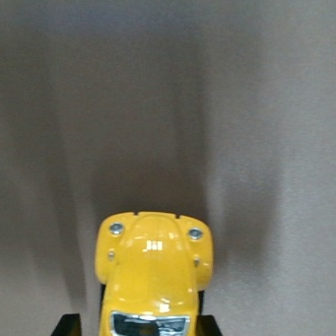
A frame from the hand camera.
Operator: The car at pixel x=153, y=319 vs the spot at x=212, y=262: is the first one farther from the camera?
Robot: No.
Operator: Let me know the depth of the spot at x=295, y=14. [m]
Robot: Depth: 0.144 m.
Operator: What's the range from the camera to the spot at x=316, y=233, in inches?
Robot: Roughly 6.2 in from the viewpoint.
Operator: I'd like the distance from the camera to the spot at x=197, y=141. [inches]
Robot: It's 6.0 in away.
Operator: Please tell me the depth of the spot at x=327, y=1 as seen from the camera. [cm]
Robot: I'd estimate 14.3 cm.
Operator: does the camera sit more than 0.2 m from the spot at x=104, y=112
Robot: No.
